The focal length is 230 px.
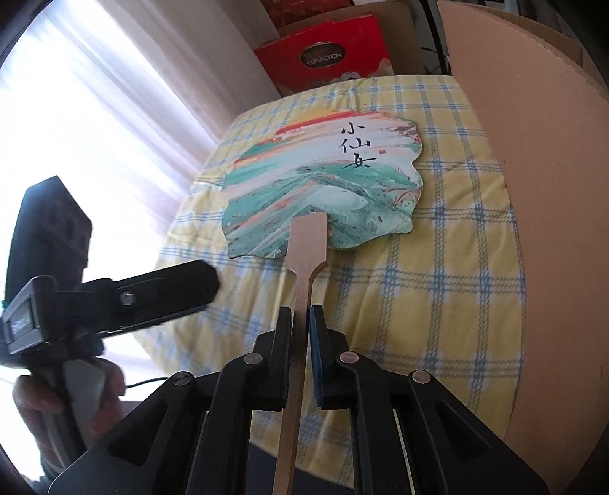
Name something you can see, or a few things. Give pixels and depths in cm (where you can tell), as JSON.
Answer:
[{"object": "yellow-and-blue checked tablecloth", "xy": [438, 289], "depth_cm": 11.6}, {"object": "tall brown cardboard box", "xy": [533, 153]}, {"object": "flat paper fan", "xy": [324, 191], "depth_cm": 17.5}]

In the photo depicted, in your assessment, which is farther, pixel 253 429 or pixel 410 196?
pixel 410 196

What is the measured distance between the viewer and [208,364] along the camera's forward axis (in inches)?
6.18

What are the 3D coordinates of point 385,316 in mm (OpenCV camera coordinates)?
(49, 36, 122)

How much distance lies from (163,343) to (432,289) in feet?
0.772

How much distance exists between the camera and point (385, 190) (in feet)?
0.510

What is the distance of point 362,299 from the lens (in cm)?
13.2

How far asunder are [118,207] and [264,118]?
0.341 m

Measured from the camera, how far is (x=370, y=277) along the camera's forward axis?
0.136 m

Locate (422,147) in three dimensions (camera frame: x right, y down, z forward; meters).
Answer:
(0.104, -0.089, 0.163)

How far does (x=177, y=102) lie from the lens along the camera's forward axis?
307 mm

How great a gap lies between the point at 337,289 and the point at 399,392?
8.2 cm

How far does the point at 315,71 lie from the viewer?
18.76 inches

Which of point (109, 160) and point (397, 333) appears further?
point (109, 160)

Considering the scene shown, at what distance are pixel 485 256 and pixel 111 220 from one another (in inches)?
22.10

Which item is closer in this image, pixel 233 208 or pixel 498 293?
pixel 498 293

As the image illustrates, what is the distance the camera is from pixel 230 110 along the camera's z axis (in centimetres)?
38.3

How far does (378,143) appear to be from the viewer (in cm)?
18.2
